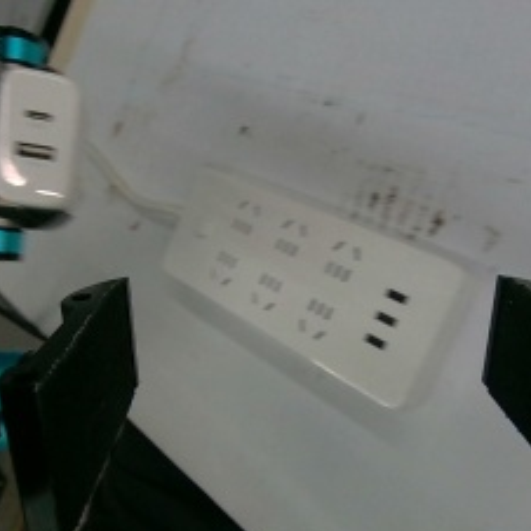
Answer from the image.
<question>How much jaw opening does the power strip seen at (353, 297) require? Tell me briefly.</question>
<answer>Just about 8.5cm.</answer>
